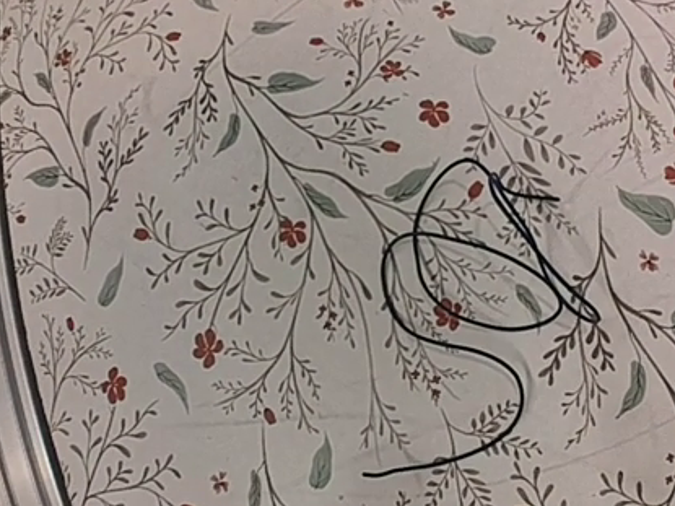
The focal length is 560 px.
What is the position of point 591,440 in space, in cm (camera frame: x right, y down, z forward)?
(11.5, 8.6, 22.6)

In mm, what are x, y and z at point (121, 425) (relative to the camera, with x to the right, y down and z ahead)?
(-121, 94, 281)

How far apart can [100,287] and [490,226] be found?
8.61 inches

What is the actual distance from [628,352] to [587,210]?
2.81 inches

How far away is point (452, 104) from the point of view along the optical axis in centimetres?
27.9

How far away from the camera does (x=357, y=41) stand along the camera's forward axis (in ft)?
0.987

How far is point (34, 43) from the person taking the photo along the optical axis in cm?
37.1

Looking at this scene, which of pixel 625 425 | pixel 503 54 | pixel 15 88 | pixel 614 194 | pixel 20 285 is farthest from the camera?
pixel 15 88

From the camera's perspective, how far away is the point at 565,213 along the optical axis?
253mm

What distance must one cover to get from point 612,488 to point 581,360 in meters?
0.064

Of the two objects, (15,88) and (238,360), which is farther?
(15,88)

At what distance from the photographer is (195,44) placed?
32.8 centimetres

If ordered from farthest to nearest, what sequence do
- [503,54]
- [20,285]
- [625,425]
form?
[20,285], [503,54], [625,425]

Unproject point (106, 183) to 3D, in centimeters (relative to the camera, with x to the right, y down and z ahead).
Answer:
(-14.2, -4.3, 31.9)

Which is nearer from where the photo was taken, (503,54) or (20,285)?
(503,54)

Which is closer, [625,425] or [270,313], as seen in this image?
[625,425]

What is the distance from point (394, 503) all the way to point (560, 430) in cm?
8.5

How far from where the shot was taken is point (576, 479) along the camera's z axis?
0.223 metres

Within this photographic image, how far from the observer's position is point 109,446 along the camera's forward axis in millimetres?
280

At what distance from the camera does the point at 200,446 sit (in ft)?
0.880

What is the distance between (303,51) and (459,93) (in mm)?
95

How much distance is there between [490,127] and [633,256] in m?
0.097

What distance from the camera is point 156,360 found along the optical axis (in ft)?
0.933
